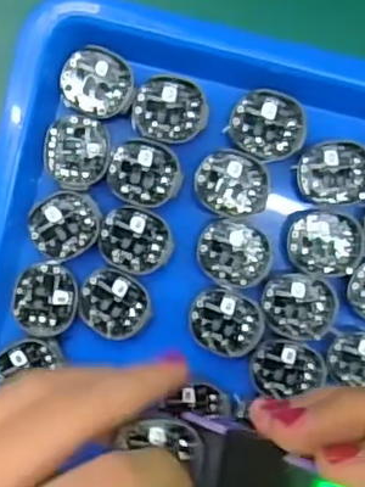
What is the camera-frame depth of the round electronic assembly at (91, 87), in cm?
27.0
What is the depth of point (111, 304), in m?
0.276
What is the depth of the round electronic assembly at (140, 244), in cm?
27.6
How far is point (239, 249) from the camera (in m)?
0.275
